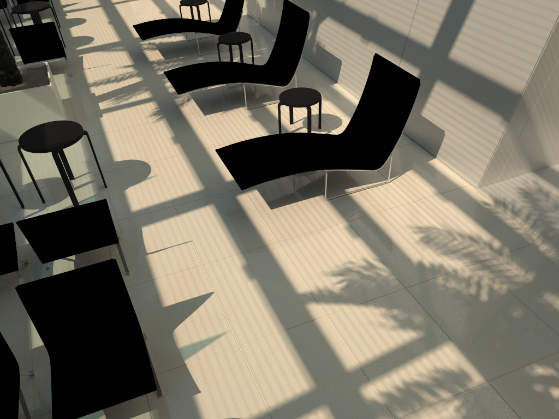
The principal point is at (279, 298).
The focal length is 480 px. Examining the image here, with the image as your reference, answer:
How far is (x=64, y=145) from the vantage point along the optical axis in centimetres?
505

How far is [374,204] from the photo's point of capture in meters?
5.35

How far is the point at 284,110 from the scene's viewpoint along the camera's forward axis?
23.4 ft

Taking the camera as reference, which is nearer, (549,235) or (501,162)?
(549,235)

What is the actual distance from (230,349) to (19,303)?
2132 mm

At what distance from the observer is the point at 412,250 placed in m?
4.77

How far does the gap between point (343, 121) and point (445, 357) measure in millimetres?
4231

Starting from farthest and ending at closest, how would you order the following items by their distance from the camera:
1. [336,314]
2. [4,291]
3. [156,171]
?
[156,171]
[4,291]
[336,314]

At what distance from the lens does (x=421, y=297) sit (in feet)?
14.2

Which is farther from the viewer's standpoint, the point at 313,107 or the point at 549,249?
the point at 313,107

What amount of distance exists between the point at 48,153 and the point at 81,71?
3006 millimetres

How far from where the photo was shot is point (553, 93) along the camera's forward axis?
4.95m

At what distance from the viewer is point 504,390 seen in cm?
360

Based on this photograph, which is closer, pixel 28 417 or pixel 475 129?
pixel 28 417

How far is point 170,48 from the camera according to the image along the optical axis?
9273mm

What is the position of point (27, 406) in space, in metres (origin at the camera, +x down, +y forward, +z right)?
(0.80, 3.49, -1.85)

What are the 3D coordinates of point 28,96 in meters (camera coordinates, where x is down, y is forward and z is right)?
(-2.76, 6.53, -3.44)

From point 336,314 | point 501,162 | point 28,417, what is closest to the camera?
point 28,417

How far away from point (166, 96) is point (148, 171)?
2.29m

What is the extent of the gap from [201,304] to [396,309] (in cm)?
176

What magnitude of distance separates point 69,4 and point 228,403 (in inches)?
495

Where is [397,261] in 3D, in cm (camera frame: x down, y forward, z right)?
(-36, 467, 116)

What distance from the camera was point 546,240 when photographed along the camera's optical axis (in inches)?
188
